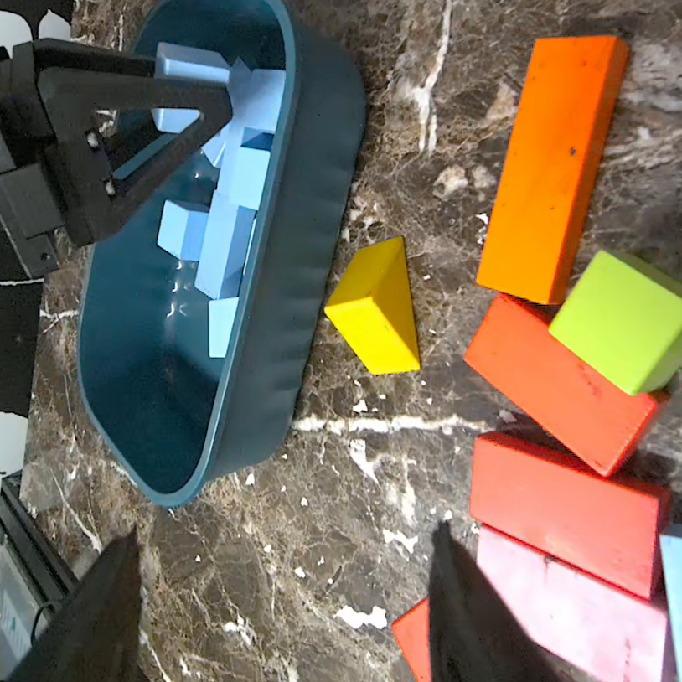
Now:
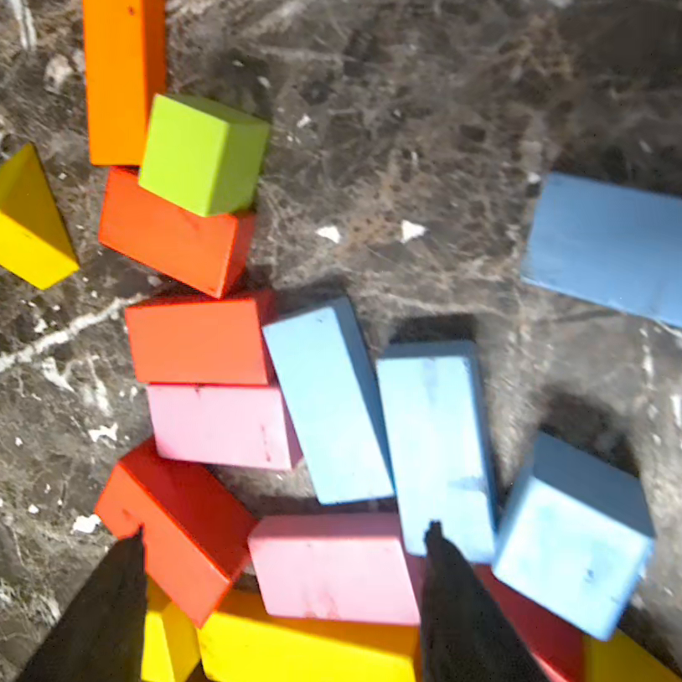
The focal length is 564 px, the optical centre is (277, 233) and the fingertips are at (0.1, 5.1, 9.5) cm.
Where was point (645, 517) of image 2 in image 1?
out of view
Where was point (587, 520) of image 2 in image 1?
out of view
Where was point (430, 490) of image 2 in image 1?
out of view
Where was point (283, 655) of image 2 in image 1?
out of view
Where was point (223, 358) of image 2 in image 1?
[594, 544]
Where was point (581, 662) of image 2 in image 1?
out of view
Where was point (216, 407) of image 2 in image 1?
[568, 591]
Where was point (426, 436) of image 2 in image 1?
out of view
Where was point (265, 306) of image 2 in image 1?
[664, 508]
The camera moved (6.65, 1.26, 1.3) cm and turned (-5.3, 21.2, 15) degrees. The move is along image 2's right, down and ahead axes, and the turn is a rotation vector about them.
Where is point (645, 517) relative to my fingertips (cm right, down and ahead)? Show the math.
In image 1: out of view, so can't triangulate
Depth ≈ 14.4 cm
Right of the camera ≈ 9.4 cm
Down from the camera ≈ 6.8 cm
Offset = (right, down, depth) - fingertips = (9.4, 6.8, 14.4) - (0.1, 5.1, 9.5) = (9.3, 1.7, 4.9) cm
Between the fingers? no
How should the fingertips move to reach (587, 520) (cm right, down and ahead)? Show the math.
In image 1: out of view, so can't triangulate
Depth ≈ 14.2 cm
Right of the camera ≈ 7.8 cm
Down from the camera ≈ 6.8 cm
Offset = (right, down, depth) - fingertips = (7.8, 6.8, 14.2) - (0.1, 5.1, 9.5) = (7.7, 1.7, 4.7) cm
Between the fingers? no
